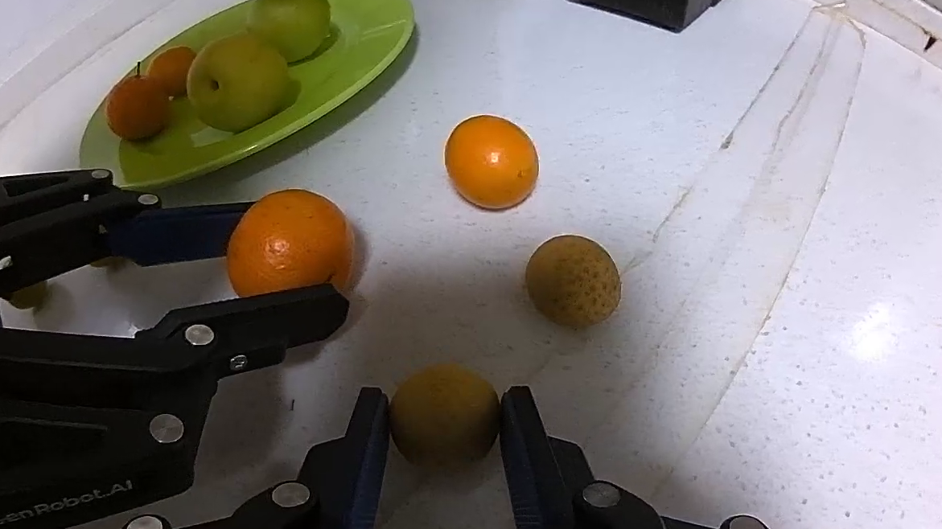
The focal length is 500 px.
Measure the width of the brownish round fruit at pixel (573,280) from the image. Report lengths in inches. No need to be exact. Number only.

1

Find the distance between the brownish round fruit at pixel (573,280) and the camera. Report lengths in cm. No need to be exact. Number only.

13

